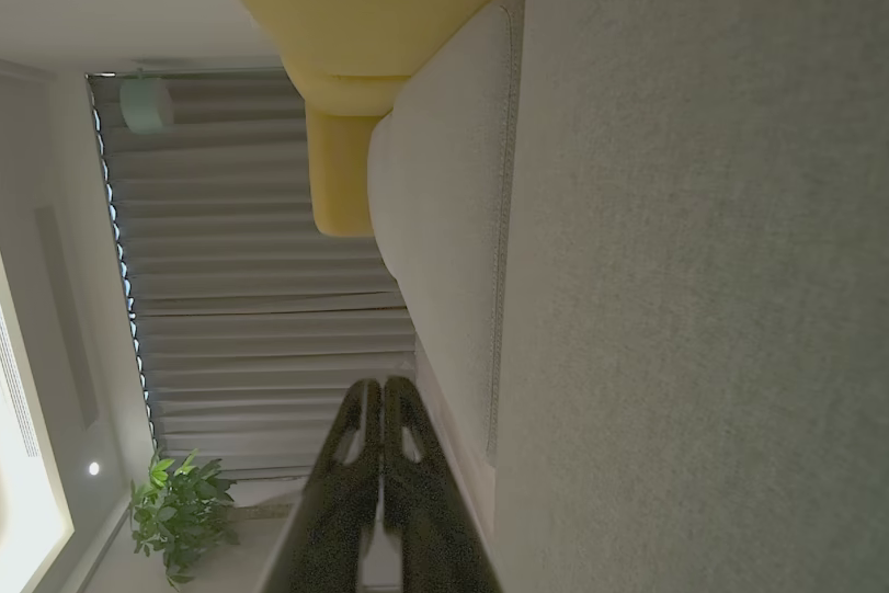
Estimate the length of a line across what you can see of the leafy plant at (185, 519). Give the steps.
Actual size ≈ 58.4 cm
Endpoints: (133, 526), (228, 514)
Size in the image = √((228 - 133)² + (526 - 514)²) = 96 px
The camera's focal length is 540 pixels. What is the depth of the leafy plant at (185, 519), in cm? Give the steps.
Depth = focal length × actual size / size in the image = 540 × 58.4 / 96 = 328.5 cm
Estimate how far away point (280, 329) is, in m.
3.897
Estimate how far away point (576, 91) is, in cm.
26.0
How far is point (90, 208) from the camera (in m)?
3.487
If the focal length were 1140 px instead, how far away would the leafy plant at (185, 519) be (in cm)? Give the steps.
Depth = focal length × actual size / size in the image = 1140 × 58.4 / 96 = 693.5 cm
